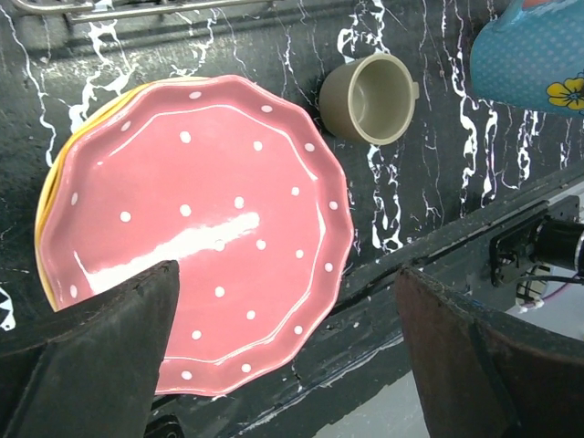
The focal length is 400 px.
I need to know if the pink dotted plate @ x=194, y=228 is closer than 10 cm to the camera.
No
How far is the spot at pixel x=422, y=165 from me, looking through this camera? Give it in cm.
I'd say 40.7 cm.
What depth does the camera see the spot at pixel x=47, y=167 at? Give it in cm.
About 24.0 cm from the camera.
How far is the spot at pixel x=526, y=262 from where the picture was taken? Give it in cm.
The camera is 52.8 cm from the spot at pixel x=526, y=262.
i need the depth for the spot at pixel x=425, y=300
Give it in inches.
It's 4.5 in away.
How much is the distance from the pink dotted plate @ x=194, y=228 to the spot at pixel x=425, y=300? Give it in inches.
About 6.5 in.
